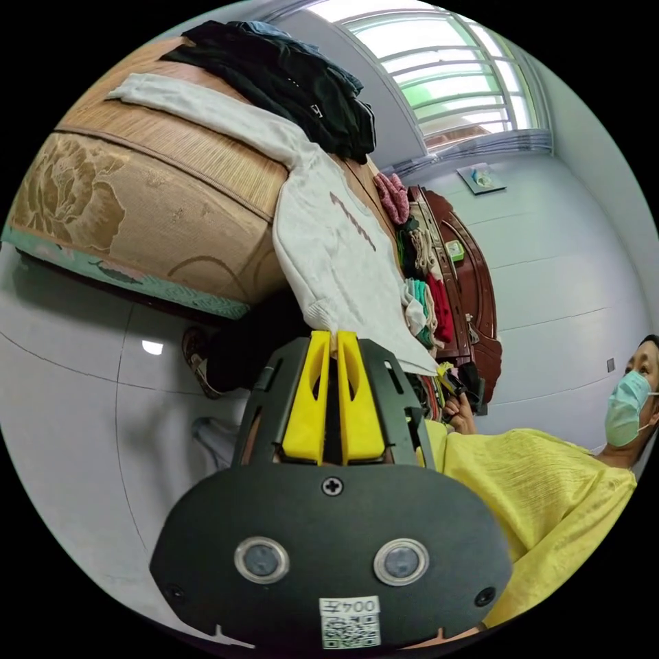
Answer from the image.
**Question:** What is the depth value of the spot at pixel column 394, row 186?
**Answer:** Around 121 cm.

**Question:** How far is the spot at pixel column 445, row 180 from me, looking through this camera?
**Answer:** Around 203 cm.

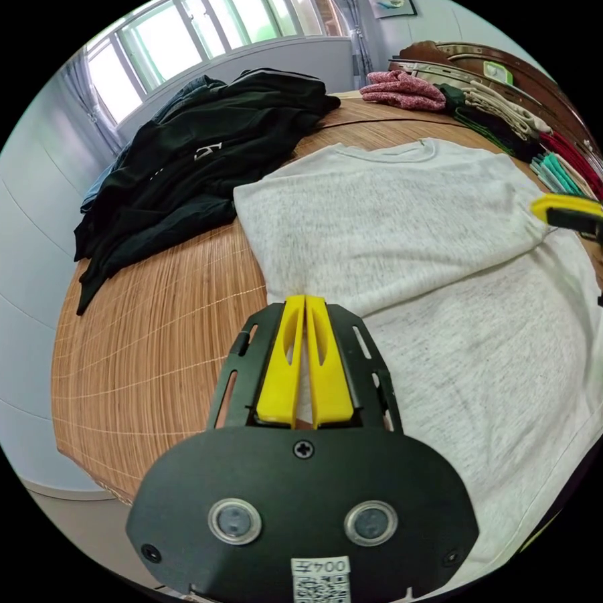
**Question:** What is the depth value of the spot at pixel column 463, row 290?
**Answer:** Around 16 cm.

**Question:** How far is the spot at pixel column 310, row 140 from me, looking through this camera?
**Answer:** Around 43 cm.

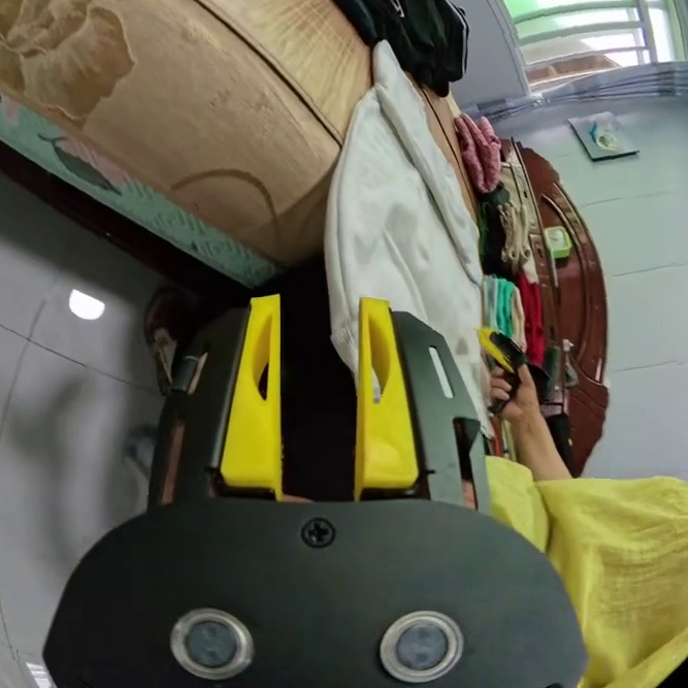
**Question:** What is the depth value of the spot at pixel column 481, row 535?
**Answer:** Around 5 cm.

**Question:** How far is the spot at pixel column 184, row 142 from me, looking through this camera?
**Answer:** Around 25 cm.

